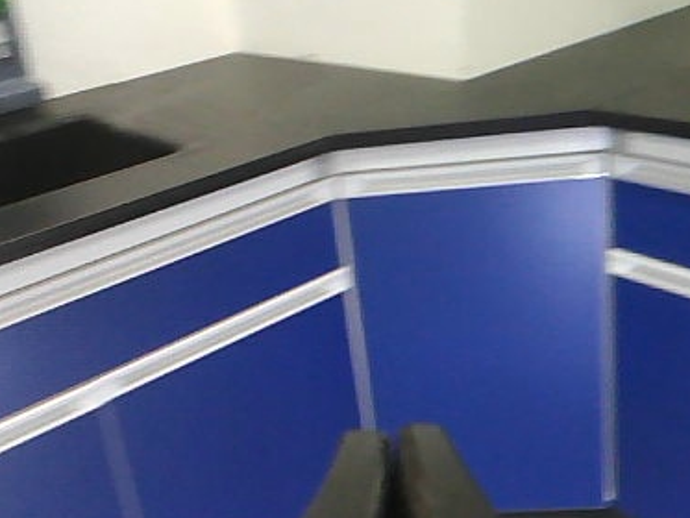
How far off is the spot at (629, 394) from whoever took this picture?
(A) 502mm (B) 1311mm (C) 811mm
B
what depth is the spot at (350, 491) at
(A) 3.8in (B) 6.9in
A
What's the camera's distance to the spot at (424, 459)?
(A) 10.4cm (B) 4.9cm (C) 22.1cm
A
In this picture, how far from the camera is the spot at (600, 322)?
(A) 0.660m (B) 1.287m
B
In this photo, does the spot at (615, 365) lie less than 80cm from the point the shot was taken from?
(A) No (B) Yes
A
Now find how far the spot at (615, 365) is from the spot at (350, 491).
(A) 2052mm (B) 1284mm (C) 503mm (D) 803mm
B
